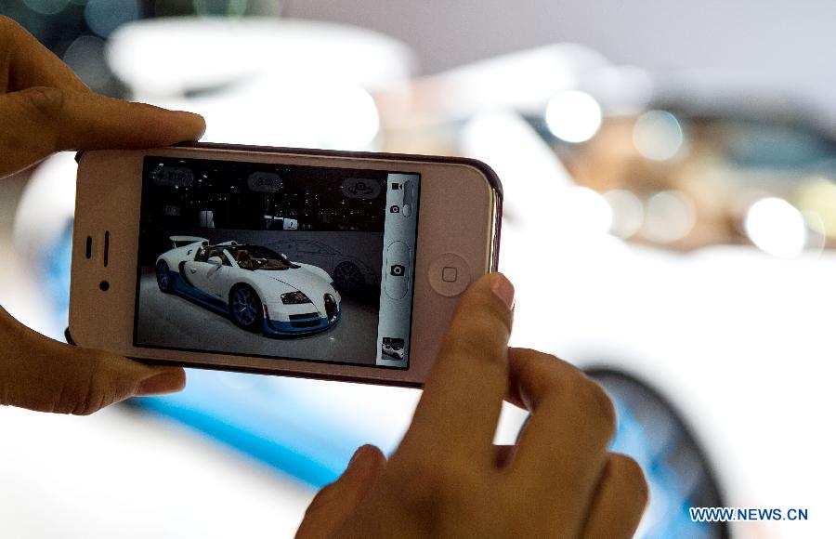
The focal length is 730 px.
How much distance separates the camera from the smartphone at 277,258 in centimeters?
19.8 centimeters
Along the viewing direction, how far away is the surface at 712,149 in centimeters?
27.2 centimeters
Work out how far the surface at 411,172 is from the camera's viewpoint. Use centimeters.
19.2 centimeters
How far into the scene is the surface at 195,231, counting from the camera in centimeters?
19.9 centimeters
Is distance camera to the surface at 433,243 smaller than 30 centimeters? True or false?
true
